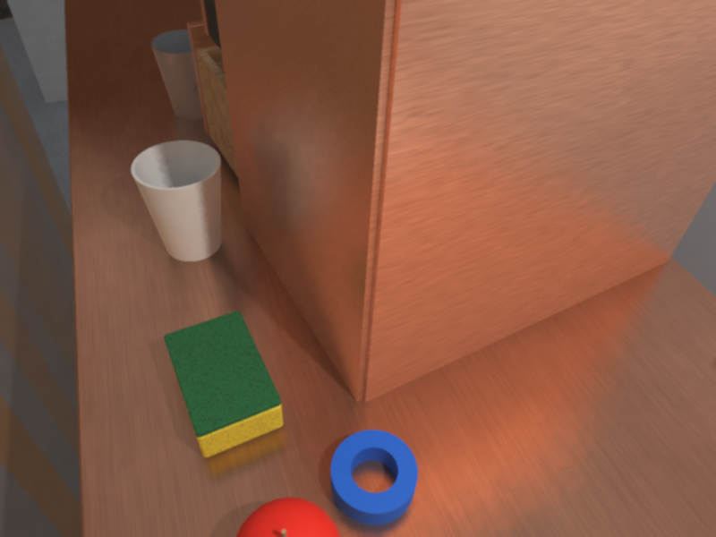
**Would you say the spot at pixel (155, 307) sits under 70cm away from the camera? Answer yes or no.**
Yes

**Do you think the cup at (178, 72) or the sponge at (224, 383) is closer to the camera?**
The sponge

**Answer this for the image: the spot at pixel (186, 227) closer to the camera than the spot at pixel (387, 438)? Answer yes or no.**
No

**From the camera, how far is the spot at pixel (1, 136)?**
About 109.1cm

